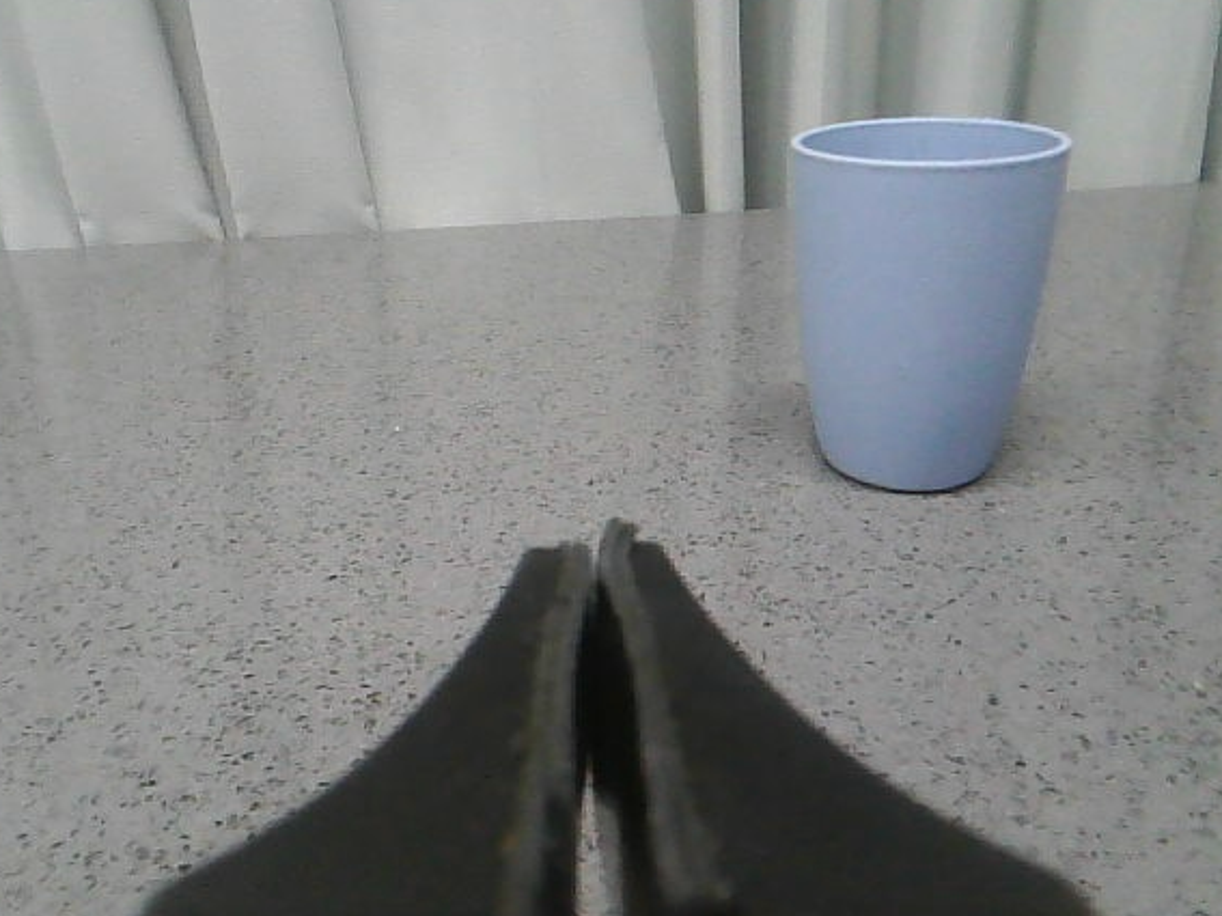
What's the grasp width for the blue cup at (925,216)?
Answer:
6.6 centimeters
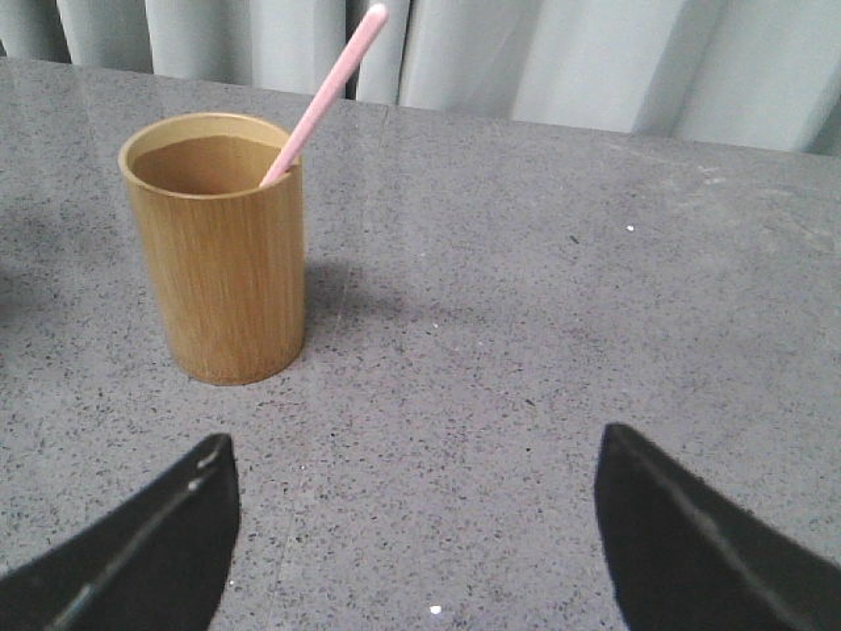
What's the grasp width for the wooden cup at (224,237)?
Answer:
7.8 centimeters
